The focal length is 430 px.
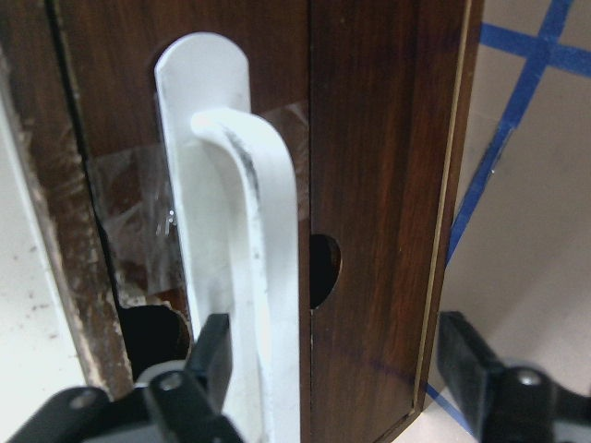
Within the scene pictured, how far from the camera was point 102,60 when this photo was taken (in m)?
0.107

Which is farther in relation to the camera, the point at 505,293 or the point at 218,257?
the point at 505,293

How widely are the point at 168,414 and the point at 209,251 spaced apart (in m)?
0.061

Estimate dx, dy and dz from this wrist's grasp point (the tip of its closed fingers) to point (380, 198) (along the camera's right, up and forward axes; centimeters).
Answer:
(2.5, 4.9, 4.5)

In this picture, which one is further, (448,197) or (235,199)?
(448,197)

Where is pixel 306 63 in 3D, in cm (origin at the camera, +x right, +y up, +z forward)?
(0.1, 5.4, 14.9)

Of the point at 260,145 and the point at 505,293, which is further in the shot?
the point at 505,293

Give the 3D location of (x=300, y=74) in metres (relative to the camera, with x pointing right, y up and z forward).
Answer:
(-0.001, 0.050, 0.149)

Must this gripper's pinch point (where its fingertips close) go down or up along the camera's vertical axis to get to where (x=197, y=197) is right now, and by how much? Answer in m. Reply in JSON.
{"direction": "up", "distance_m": 0.045}

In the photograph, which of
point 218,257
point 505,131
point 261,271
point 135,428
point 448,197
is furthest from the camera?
point 448,197

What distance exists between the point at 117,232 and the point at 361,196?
0.107m

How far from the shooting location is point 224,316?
14.2 centimetres

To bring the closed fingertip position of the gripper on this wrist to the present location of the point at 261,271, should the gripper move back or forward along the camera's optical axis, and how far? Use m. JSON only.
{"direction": "back", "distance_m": 0.039}

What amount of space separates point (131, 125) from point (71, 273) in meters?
0.044

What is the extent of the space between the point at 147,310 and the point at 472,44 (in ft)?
0.625

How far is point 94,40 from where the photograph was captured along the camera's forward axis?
0.105 metres

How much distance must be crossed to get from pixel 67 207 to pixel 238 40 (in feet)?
0.223

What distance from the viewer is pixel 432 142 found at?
218mm

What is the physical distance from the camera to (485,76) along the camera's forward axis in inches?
8.54

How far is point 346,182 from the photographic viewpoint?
0.185m

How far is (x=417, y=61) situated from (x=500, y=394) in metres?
0.144

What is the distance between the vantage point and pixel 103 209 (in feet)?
0.390

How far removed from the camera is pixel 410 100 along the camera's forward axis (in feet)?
0.642

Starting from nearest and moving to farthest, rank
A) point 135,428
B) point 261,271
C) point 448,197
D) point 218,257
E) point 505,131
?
point 135,428, point 261,271, point 218,257, point 505,131, point 448,197

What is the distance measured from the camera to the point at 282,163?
11.3cm

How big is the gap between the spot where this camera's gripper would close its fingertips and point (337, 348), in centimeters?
6.8

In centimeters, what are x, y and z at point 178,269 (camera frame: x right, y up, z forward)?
(-4.0, -1.6, 14.0)
